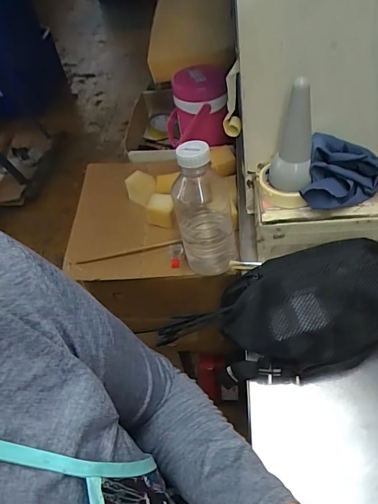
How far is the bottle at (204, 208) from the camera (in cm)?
63.2
